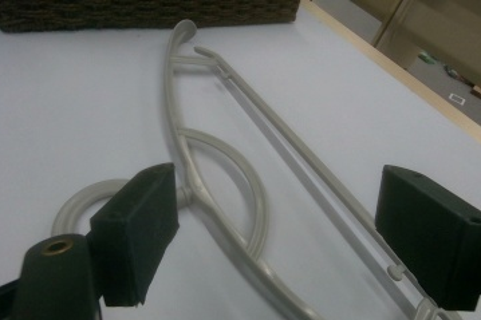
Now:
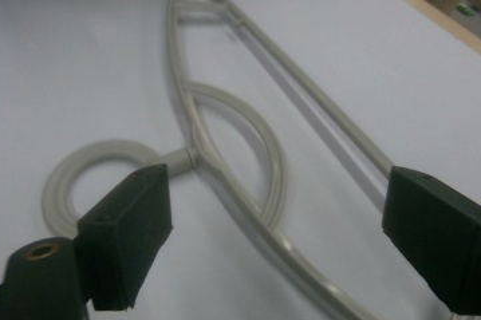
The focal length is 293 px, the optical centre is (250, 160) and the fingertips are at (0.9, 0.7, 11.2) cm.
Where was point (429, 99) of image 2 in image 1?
[390, 145]
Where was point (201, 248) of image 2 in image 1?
[194, 277]
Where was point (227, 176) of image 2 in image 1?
[216, 211]
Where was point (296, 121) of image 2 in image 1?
[277, 164]
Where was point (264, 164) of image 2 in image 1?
[249, 201]
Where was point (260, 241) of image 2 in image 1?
[247, 271]
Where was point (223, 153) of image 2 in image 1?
[213, 191]
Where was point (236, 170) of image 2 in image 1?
[225, 207]
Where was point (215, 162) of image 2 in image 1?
[206, 200]
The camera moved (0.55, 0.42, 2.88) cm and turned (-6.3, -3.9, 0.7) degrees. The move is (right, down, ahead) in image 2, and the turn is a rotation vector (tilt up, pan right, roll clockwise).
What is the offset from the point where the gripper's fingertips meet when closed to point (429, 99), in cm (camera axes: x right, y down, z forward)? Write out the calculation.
Match in image 1: (390, 145)
Lens distortion: small
With the camera's turn undone = (390, 145) rotated by (6.3, 3.9, -0.7) degrees = (417, 109)
Parallax in x = 417 - 429 = -12 px
Pixels from centre = 417 - 250 = 167 px
Depth = (focal length * move right - pixels from centre * move ahead) / parallax = (293 * 0.55 - 167 * 2.88) / (-12) = (161.15 - 480.96) / (-12) = -319.81 / (-12) = 26.7 cm
Right of the camera ~ 16.5 cm
Down from the camera ~ -5.6 cm
From the fingertips = (right, down, depth) - fingertips = (16.5, -5.6, 26.7) - (0.9, 0.7, 11.2) = (15.6, -6.3, 15.5) cm
Is that point where the fingertips would close? no
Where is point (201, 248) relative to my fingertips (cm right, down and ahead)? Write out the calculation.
Match in image 1: (194, 277)
Lens distortion: small
With the camera's turn undone = (194, 277) rotated by (6.3, 3.9, -0.7) degrees = (217, 241)
Parallax in x = 217 - 201 = 16 px
Pixels from centre = 217 - 250 = -33 px
Depth = (focal length * move right - pixels from centre * move ahead) / parallax = (293 * 0.55 - (-33) * 2.88) / 16 = (161.15 - (-95.04)) / 16 = 256.19 / 16 = 16.0 cm
Right of the camera = (x - centre x) * depth / focal length = (201 - 250) * 16.0 / 293 = -2.7 cm
Down from the camera = (y - centre y) * depth / focal length = (248 - 160) * 16.0 / 293 = 4.8 cm
From the fingertips = (right, down, depth) - fingertips = (-2.7, 4.8, 16.0) - (0.9, 0.7, 11.2) = (-3.6, 4.1, 4.8) cm
Is that point where the fingertips would close? no
